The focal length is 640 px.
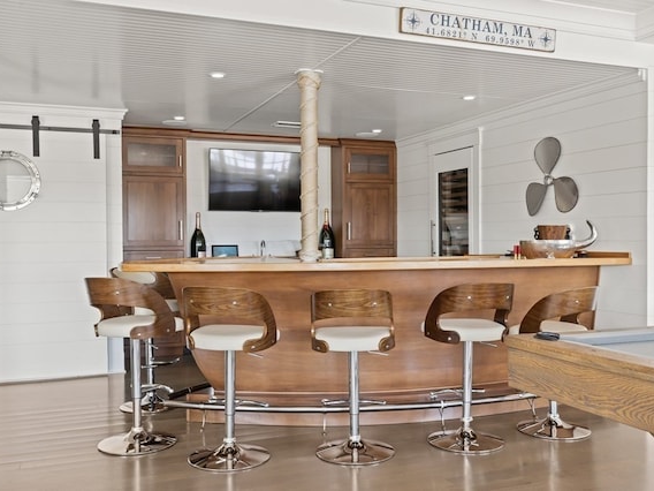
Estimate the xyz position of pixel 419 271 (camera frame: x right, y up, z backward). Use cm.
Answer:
(60, -17, -414)

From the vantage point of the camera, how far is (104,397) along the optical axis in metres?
5.00

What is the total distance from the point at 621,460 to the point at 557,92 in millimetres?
2978

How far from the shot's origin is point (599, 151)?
4845 mm

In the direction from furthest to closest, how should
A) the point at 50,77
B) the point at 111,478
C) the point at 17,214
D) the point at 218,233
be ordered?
the point at 218,233
the point at 17,214
the point at 50,77
the point at 111,478

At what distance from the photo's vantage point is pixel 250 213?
24.5 feet

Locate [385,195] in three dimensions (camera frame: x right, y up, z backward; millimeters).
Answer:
(703, 605, -7704)

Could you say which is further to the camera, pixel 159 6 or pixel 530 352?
pixel 159 6

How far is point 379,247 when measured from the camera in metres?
7.68

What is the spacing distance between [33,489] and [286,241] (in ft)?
15.6

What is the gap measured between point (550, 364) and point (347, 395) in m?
2.30

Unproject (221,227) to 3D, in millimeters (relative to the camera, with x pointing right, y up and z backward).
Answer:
(-1211, 205, -7350)

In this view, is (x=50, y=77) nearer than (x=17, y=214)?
Yes

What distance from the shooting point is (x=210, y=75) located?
4603 mm

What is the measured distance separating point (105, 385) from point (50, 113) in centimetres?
247

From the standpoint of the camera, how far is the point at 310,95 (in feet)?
14.4

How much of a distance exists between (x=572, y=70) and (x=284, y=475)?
335cm

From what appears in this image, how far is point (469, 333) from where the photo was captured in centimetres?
356

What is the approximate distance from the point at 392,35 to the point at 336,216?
13.2 ft

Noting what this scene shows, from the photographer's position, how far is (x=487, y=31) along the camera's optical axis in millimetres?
3950

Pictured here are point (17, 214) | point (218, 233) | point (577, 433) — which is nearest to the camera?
point (577, 433)

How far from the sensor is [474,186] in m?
6.24

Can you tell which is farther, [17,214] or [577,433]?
[17,214]
